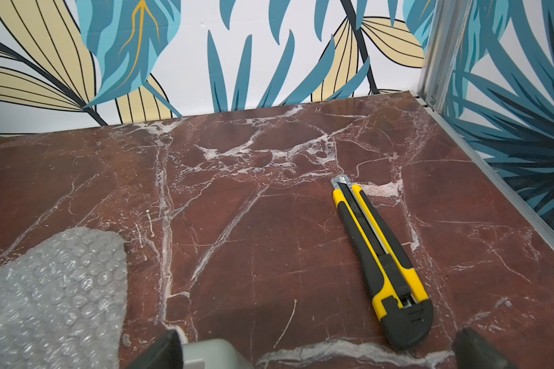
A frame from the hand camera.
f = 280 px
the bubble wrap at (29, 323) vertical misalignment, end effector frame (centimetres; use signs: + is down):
8.6
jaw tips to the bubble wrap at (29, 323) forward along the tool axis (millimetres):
74
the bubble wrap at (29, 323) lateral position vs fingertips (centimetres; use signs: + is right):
-21.3
